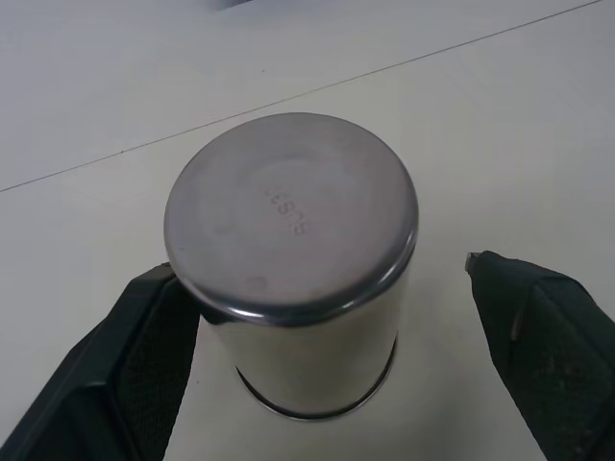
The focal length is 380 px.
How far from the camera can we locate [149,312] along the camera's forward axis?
0.07m

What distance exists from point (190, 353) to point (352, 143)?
0.06 m

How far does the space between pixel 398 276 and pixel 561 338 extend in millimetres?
28

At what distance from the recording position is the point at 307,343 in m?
0.07

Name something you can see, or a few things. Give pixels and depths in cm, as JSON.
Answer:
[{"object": "cup", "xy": [293, 260], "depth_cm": 6.4}]

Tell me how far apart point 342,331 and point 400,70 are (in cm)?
17.2

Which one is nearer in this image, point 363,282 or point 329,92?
point 363,282

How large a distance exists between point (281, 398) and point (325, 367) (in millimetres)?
15

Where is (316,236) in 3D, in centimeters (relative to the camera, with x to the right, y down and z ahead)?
(0.2, 0.1, 6.6)

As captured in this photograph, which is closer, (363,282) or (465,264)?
(363,282)

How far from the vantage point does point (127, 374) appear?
0.06 meters

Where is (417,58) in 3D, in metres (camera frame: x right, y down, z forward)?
(0.059, -0.093, 0.202)

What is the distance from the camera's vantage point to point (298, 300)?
6.1cm

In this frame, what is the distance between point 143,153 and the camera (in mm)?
184

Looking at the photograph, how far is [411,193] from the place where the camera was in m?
0.07

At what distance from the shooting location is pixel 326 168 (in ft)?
0.24

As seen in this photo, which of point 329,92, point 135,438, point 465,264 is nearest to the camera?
point 135,438

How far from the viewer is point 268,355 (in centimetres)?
7.5
